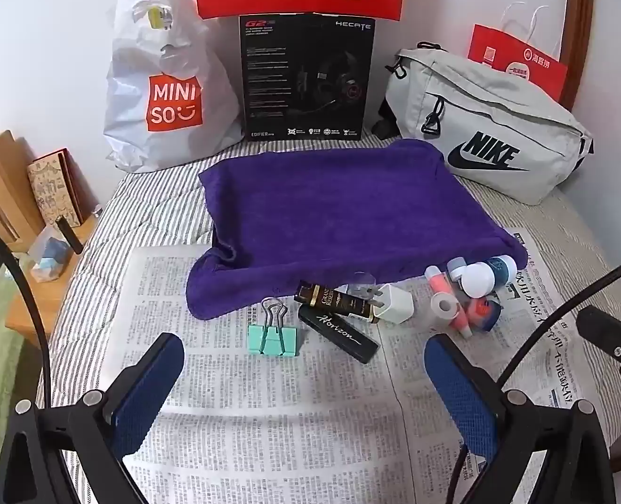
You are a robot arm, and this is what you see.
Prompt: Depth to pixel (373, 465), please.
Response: 0.172 m

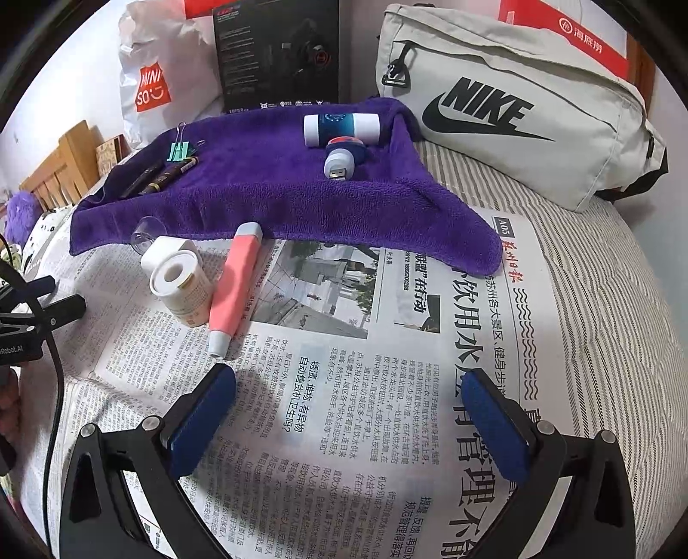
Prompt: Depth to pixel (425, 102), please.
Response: 0.232 m

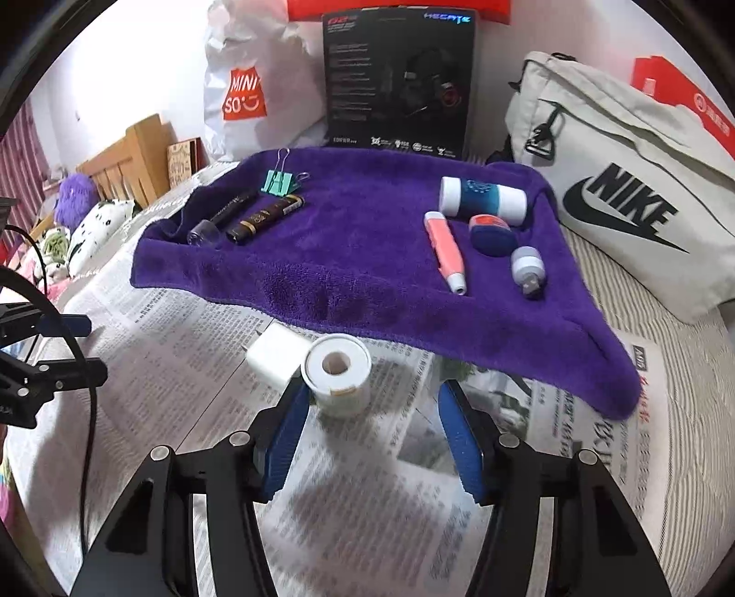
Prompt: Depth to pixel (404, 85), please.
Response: 0.283 m

